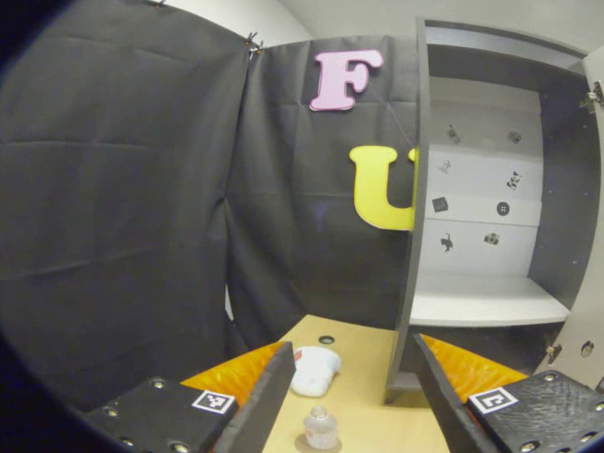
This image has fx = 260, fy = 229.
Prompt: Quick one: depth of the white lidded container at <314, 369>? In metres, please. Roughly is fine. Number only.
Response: 0.58

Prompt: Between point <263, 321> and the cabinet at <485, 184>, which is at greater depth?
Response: point <263, 321>

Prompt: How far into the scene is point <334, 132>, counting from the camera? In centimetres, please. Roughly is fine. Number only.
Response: 91

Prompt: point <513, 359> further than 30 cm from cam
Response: Yes.

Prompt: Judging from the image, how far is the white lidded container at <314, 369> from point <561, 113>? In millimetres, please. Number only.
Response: 977

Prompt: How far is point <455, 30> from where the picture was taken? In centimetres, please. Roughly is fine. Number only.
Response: 29

